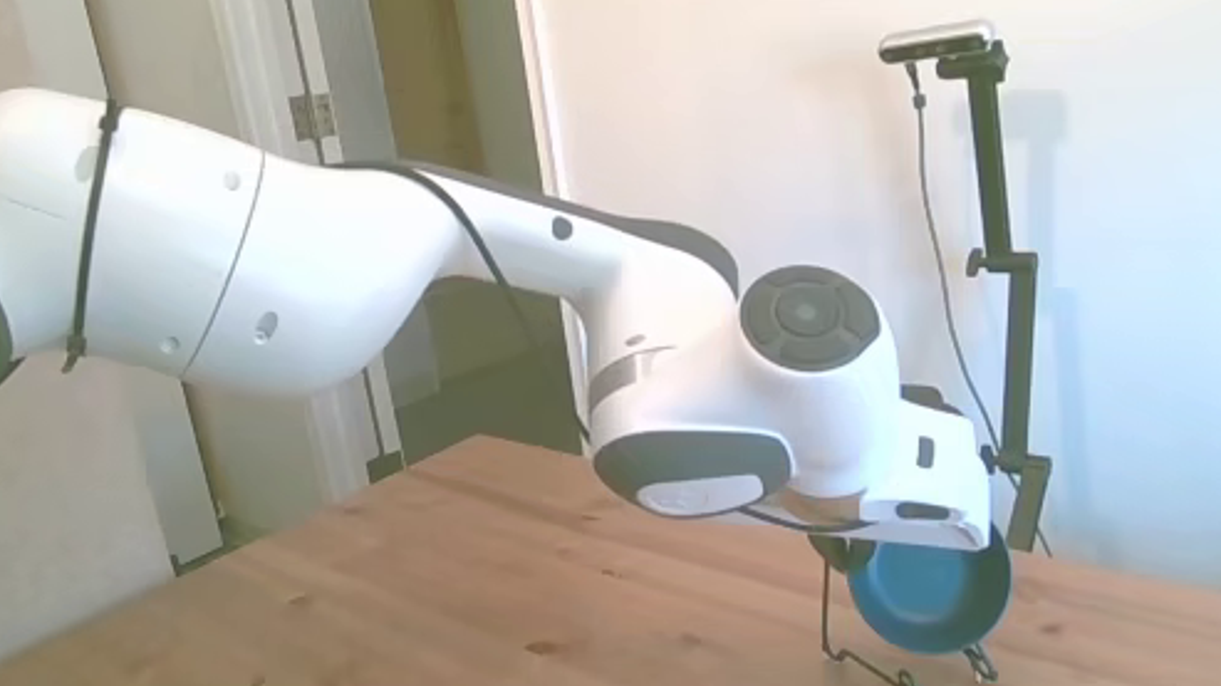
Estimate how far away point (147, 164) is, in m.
0.384
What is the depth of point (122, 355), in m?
0.405
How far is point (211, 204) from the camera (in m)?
0.392
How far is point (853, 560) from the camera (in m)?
0.723
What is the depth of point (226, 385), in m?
0.420
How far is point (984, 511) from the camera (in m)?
0.599
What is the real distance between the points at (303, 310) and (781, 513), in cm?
37.8
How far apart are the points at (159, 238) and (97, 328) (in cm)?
4.6
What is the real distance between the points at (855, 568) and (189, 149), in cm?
55.0
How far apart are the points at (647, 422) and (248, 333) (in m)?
0.207
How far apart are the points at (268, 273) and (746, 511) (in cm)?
39.0
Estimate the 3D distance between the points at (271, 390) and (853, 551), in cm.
44.7
